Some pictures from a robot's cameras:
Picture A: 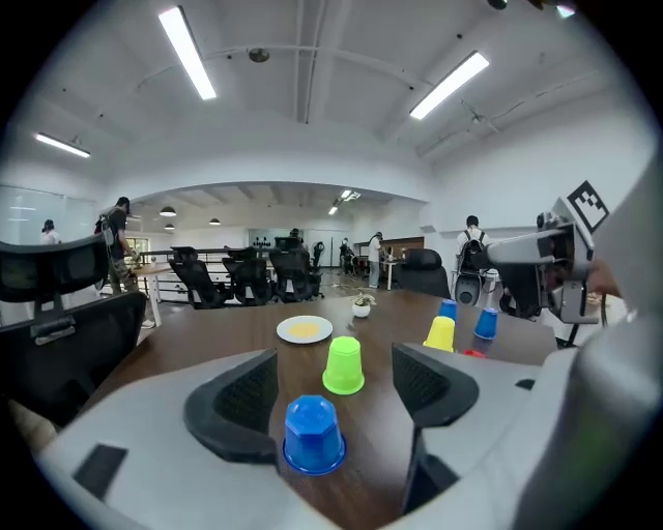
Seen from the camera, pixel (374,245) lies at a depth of 3.8 m.
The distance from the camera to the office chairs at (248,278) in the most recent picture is 1.6 m.
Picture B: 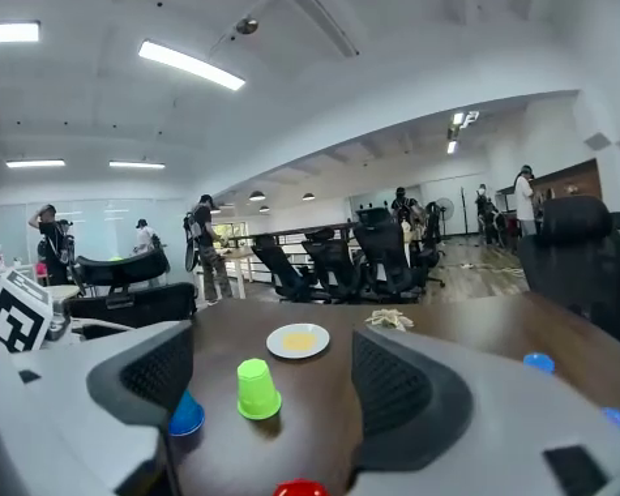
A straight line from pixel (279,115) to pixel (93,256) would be 5.1 m long.
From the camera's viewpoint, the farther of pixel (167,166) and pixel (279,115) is pixel (167,166).
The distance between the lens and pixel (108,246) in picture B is 3.2 m.
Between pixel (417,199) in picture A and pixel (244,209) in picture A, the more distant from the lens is pixel (244,209) in picture A.
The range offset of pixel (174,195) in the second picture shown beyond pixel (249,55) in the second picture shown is 2.6 m.
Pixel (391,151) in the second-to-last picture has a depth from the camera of 2.6 m.
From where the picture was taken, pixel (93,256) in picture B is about 2.9 m away.
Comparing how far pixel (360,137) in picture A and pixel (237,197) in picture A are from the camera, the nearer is pixel (360,137) in picture A.
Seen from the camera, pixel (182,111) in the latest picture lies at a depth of 2.8 m.
